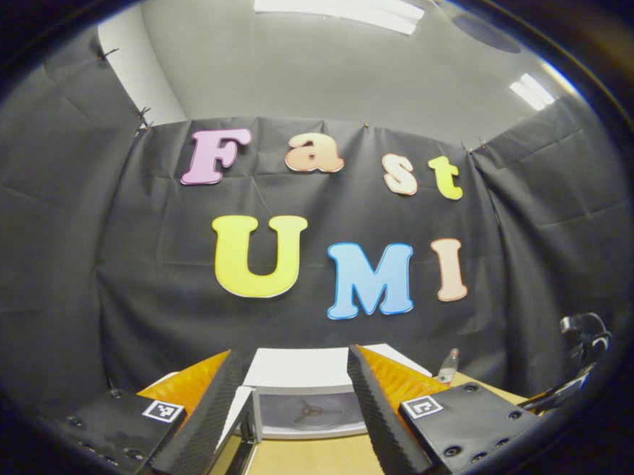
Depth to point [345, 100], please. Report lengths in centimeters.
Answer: 190.8 cm.
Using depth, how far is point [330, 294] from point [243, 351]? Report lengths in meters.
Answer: 0.385 m.
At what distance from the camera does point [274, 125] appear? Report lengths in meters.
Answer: 0.984 m.
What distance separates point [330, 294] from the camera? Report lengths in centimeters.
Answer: 79.4 cm.
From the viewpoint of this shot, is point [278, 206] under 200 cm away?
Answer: Yes.
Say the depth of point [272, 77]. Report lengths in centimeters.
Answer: 161.7 cm.
